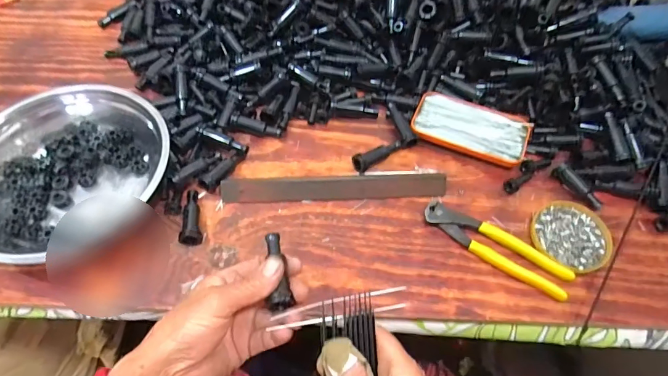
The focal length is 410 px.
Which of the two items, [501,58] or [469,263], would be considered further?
[501,58]

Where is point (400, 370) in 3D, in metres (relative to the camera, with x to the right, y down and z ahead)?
(0.043, 0.119, 0.264)

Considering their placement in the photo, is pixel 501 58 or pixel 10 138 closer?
pixel 10 138

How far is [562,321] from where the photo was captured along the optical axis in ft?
1.379

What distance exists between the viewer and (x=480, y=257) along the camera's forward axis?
17.82 inches

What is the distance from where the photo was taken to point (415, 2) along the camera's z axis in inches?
23.39

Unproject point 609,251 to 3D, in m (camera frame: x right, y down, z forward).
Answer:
(0.303, 0.070, 0.448)

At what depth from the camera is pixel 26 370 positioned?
2.743ft

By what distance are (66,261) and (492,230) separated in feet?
1.541

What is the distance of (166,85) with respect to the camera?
1.850 feet

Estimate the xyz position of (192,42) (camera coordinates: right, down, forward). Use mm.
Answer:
(-207, -212, 596)

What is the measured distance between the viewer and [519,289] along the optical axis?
43.2cm

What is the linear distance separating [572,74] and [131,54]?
2.055ft

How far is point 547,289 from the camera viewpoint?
1.403 ft

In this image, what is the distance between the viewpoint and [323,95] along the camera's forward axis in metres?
0.564

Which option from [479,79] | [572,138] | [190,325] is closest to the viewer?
[190,325]

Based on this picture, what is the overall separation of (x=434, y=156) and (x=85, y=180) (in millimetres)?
432

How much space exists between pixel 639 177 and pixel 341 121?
0.389 metres

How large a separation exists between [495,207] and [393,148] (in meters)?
0.144

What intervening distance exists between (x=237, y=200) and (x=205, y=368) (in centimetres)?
21.7

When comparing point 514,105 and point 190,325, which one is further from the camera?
point 514,105

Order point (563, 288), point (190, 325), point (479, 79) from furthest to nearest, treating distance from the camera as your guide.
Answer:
1. point (479, 79)
2. point (563, 288)
3. point (190, 325)

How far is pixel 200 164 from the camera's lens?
48.8 centimetres
